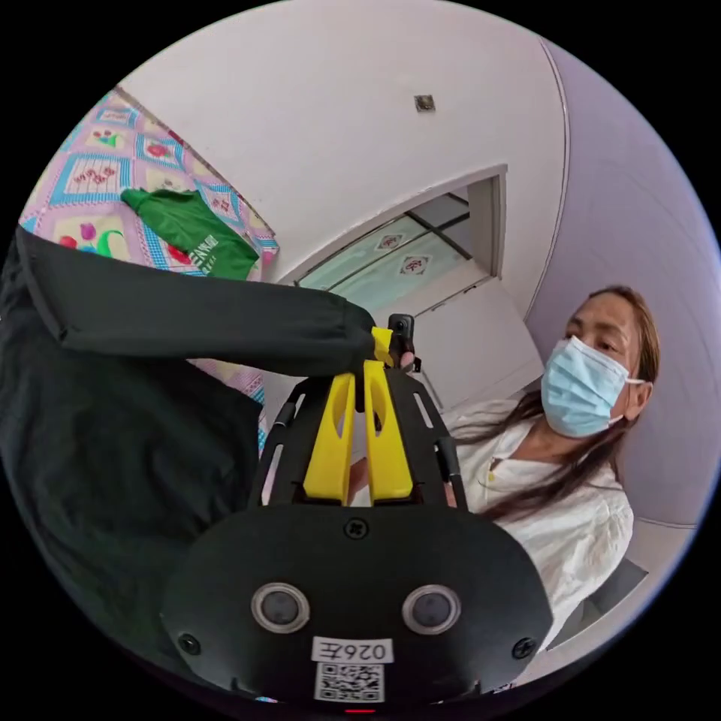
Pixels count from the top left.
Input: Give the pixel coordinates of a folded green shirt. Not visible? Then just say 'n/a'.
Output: (196, 234)
